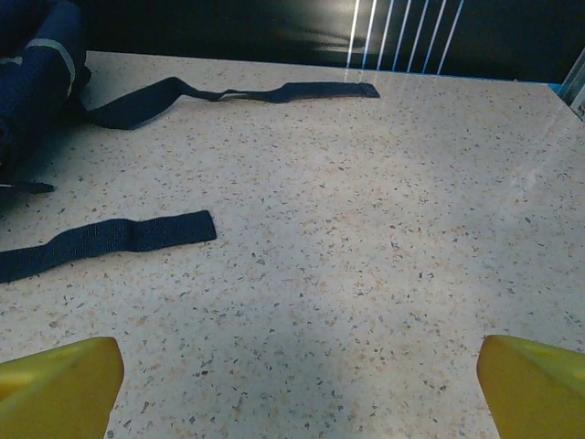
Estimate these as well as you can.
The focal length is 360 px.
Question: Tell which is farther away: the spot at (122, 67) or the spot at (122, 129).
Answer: The spot at (122, 67).

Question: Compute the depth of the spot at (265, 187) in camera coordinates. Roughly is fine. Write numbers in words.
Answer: Twenty-six centimetres.

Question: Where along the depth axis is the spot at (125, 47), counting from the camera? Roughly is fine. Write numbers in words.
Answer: Forty-three centimetres.

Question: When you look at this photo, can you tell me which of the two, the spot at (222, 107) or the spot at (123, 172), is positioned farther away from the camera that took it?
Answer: The spot at (222, 107).

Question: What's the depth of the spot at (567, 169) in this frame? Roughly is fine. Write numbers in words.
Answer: Twenty-nine centimetres.

